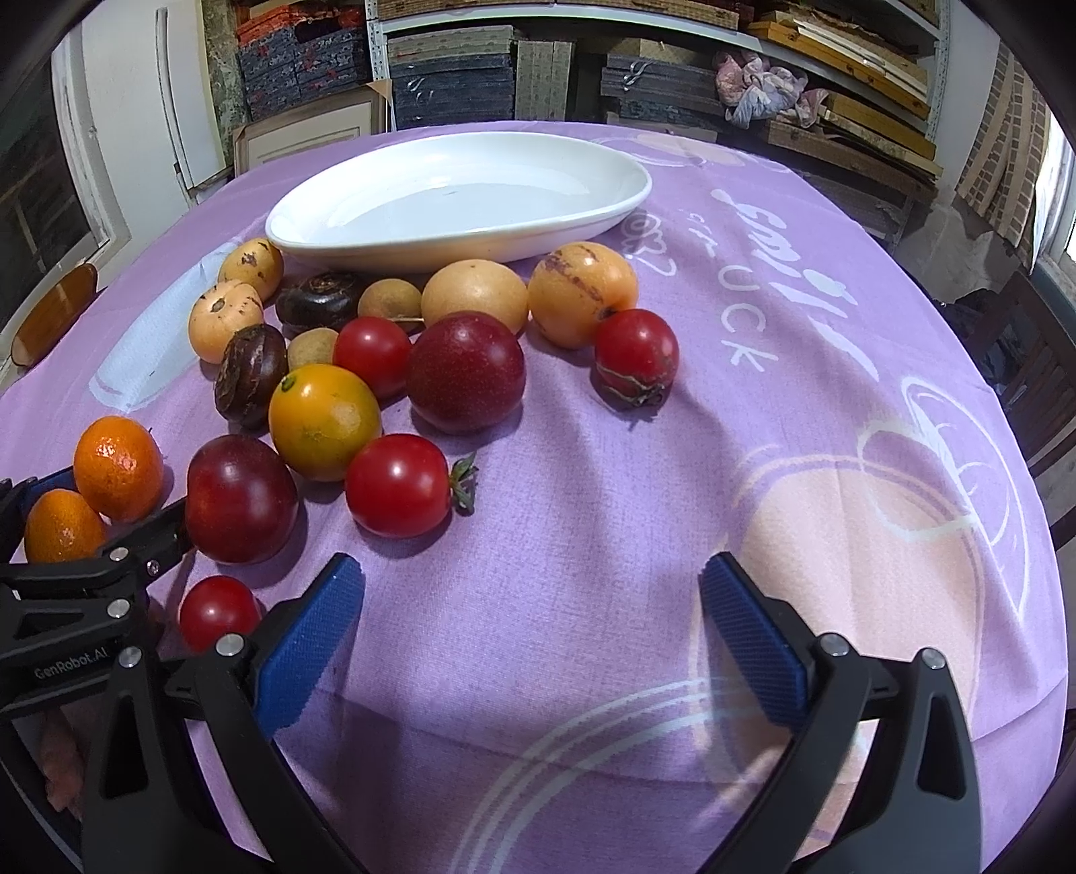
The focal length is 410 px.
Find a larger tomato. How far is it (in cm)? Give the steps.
Position in the image: (399, 486)
Edge pixels: (405, 537), (414, 435)
Apparent span = sqrt((414 - 405)^2 + (537 - 435)^2) = 102 px
True span ≈ 2.8 cm
Depth = focal length * true span / apparent span = 410 * 2.8 / 102 = 11.3 cm
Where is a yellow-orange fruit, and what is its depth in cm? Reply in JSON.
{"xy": [325, 421], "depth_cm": 11.0}
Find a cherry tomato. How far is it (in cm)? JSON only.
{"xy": [219, 610], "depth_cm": 8.2}
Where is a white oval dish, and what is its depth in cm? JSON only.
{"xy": [465, 195], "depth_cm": 26.0}
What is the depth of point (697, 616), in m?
0.104
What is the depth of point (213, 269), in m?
0.218
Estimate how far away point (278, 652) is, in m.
0.061
